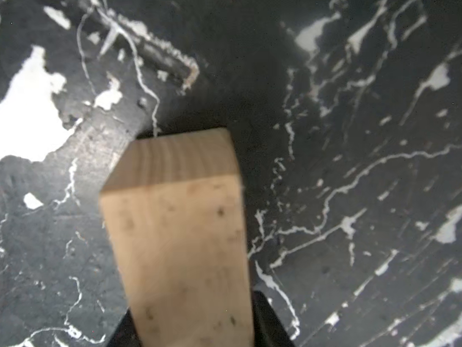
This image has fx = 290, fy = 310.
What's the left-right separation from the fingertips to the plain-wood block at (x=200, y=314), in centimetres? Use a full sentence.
Taken left-right from the claw, the plain-wood block at (x=200, y=314) is located 0.5 cm left.
